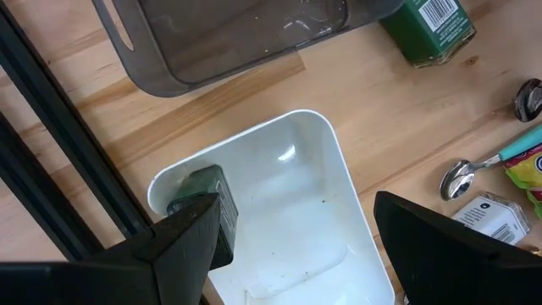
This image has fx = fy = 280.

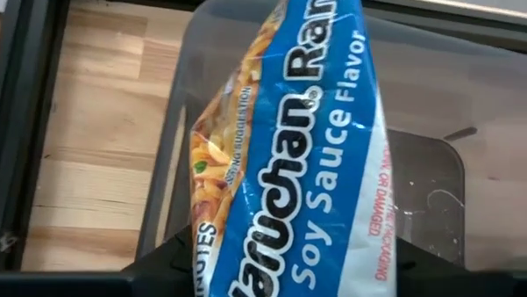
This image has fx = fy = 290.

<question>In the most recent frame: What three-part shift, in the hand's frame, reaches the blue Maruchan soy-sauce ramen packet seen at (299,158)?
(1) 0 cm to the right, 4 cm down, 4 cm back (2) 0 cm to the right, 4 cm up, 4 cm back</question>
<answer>(2) 0 cm to the right, 4 cm up, 4 cm back</answer>
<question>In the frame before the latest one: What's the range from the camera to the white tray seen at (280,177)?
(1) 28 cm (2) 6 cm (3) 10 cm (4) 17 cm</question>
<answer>(1) 28 cm</answer>
